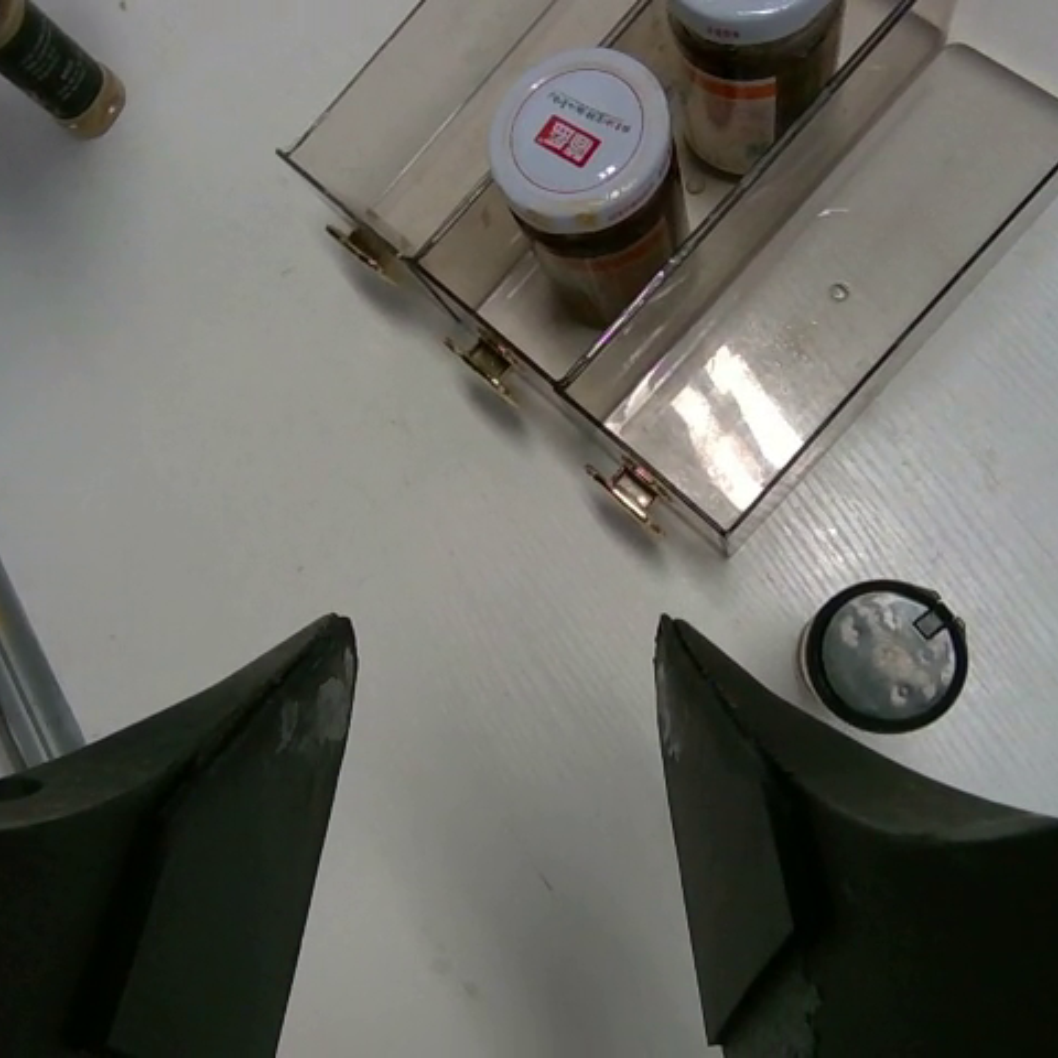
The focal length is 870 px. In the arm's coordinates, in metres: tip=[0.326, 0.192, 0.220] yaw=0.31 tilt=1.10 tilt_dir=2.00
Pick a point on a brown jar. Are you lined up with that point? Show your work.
Brown jar: pixel (587, 175)
Spot straight below the gripper: (641, 681)
Offset right in the image ≈ -0.003 m
Offset up in the image ≈ 0.155 m
Image right, in the arm's axes = (cos(yaw), sin(yaw)) = (cos(0.31), sin(0.31)) = (0.952, 0.305)
Image up, in the arm's axes = (-sin(yaw), cos(yaw)) = (-0.305, 0.952)
Move = offset right * image right + offset up * image up = -0.003 * (0.952, 0.305) + 0.155 * (-0.305, 0.952) = (-0.050, 0.147) m
Goal = tip + move = (0.326, 0.192) + (-0.050, 0.147) = (0.276, 0.339) m
Distance to move = sqrt((-0.050)^2 + 0.147^2) = 0.155 m
Lined up (within 0.02 m)? 0.155 >= 0.02, so no
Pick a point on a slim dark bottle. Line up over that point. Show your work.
Slim dark bottle: pixel (7, 34)
Spot straight below the gripper: (641, 681)
Offset right in the image ≈ -0.276 m
Offset up in the image ≈ 0.288 m
Image right, in the arm's axes = (cos(yaw), sin(yaw)) = (cos(0.31), sin(0.31)) = (0.952, 0.305)
Image up, in the arm's axes = (-sin(yaw), cos(yaw)) = (-0.305, 0.952)
Move = offset right * image right + offset up * image up = -0.276 * (0.952, 0.305) + 0.288 * (-0.305, 0.952) = (-0.351, 0.190) m
Goal = tip + move = (0.326, 0.192) + (-0.351, 0.190) = (-0.025, 0.382) m
Distance to move = sqrt((-0.351)^2 + 0.190^2) = 0.399 m
Lined up before moving (within 0.02 m)? 0.399 >= 0.02, so no
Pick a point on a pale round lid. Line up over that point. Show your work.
Pale round lid: pixel (580, 131)
Spot straight below the gripper: (641, 681)
Offset right in the image ≈ -0.005 m
Offset up in the image ≈ 0.172 m
Image right, in the arm's axes = (cos(yaw), sin(yaw)) = (cos(0.31), sin(0.31)) = (0.952, 0.305)
Image up, in the arm's axes = (-sin(yaw), cos(yaw)) = (-0.305, 0.952)
Move = offset right * image right + offset up * image up = -0.005 * (0.952, 0.305) + 0.172 * (-0.305, 0.952) = (-0.057, 0.162) m
Goal = tip + move = (0.326, 0.192) + (-0.057, 0.162) = (0.269, 0.354) m
Distance to move = sqrt((-0.057)^2 + 0.162^2) = 0.172 m
Lined up before moving (within 0.02 m)? 0.172 >= 0.02, so no
